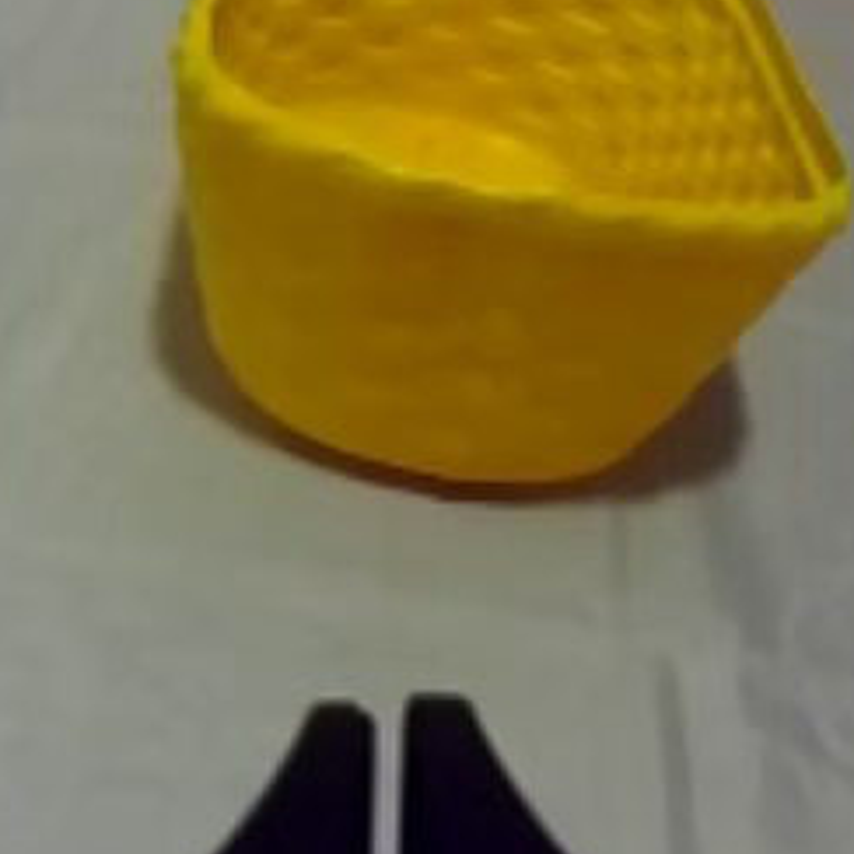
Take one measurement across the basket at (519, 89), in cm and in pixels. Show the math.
Real span ≈ 15.7 cm
Edges: (176, 82), (790, 274)
Span in pixels = √((790 - 176)² + (274 - 82)²) = 643 px
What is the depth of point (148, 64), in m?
0.496
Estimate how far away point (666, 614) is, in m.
0.367
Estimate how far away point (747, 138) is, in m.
0.412
